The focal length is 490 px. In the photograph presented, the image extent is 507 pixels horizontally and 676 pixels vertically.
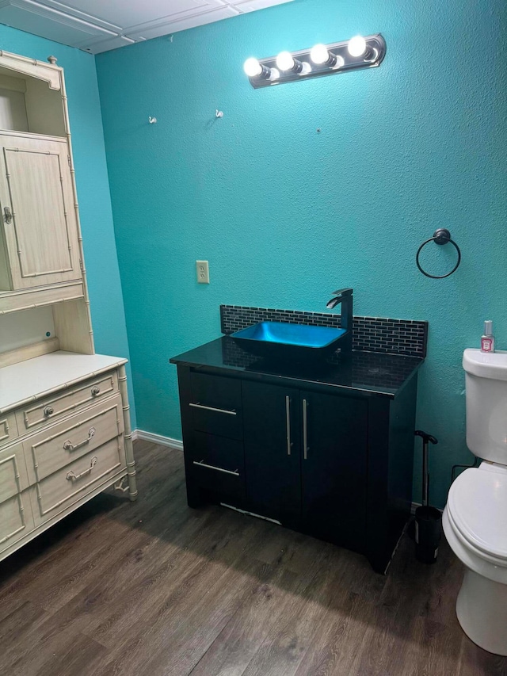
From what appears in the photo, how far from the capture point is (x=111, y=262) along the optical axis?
110 inches

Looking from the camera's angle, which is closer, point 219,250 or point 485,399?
point 485,399

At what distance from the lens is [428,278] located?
2006 mm

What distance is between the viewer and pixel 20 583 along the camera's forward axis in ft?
6.30

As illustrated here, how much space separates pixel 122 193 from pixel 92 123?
38 cm

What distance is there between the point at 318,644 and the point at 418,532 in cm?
61

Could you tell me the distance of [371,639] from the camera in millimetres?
1622

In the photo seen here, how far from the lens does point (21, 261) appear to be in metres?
2.01

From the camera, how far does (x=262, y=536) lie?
214 cm

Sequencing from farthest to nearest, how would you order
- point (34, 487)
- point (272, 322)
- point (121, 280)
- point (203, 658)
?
1. point (121, 280)
2. point (272, 322)
3. point (34, 487)
4. point (203, 658)

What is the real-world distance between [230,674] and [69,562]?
0.87m

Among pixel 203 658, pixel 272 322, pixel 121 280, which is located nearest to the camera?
pixel 203 658

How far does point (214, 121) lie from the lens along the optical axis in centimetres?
235

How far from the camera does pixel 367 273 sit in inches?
84.0

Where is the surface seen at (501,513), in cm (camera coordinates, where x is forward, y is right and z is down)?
(151, 76, 54)

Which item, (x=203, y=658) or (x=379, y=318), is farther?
(x=379, y=318)

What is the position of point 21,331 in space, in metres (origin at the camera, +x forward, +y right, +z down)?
(2.29, -1.08, -0.03)

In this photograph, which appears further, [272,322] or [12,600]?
[272,322]

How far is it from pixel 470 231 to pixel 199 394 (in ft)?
4.26

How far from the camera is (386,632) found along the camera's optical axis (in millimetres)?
1644

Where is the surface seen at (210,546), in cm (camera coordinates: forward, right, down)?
(210, -19, 89)

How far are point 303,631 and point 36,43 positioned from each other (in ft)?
8.85

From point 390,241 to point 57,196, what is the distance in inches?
56.8
